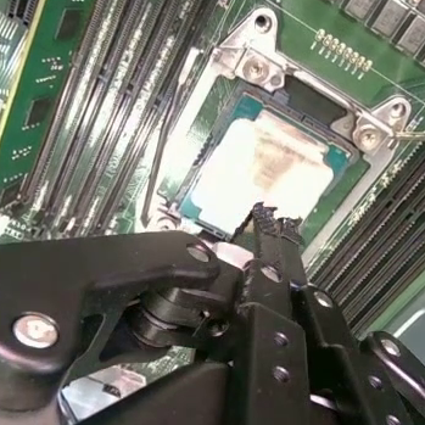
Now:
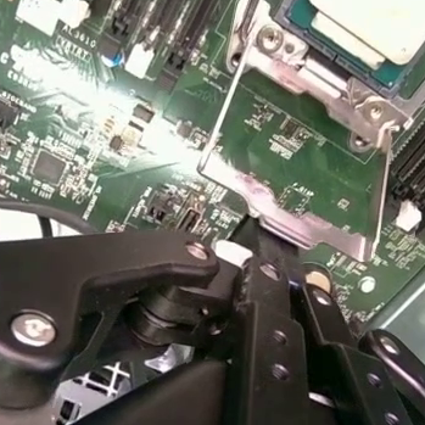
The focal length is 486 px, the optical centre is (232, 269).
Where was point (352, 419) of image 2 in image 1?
on the gripper
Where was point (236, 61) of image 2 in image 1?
hidden
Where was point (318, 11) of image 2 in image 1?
[202, 209]
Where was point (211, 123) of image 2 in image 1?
hidden
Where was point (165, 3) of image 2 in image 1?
[78, 197]
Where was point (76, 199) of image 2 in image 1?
hidden
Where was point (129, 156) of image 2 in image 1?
hidden
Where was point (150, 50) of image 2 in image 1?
hidden
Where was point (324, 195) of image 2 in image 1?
hidden
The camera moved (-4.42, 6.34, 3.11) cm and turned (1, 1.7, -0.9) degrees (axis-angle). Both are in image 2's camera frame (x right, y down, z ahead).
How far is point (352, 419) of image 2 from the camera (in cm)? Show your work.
Match in image 1: it moves with the camera, so can't triangulate
Depth ≈ 8.5 cm
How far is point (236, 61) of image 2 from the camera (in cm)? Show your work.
Match in image 1: hidden, so can't triangulate
Depth ≈ 17.2 cm
